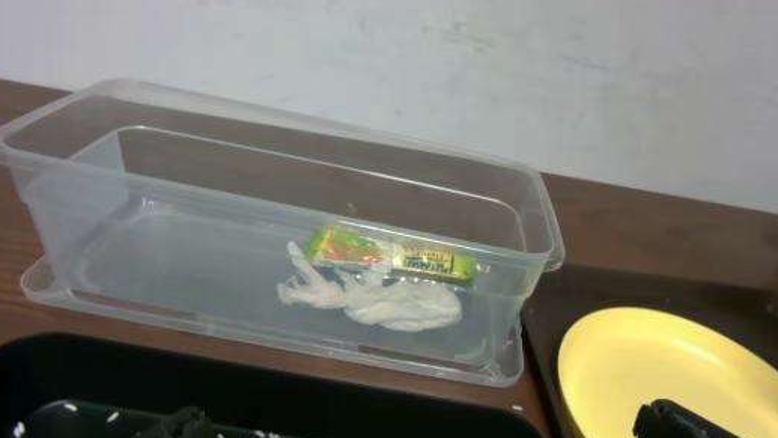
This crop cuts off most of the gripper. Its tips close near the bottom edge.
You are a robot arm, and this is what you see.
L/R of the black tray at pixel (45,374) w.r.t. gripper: Left.
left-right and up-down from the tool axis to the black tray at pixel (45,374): 18 cm to the left, then 8 cm down.
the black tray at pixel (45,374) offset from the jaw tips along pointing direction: 12 cm.
